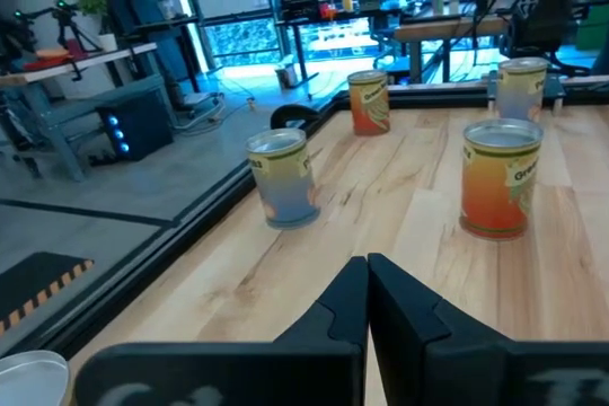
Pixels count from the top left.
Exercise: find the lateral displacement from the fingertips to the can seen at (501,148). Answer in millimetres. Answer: 134 millimetres to the right or so.
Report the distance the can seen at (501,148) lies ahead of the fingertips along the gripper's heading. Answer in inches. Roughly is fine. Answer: Around 8 inches to go.
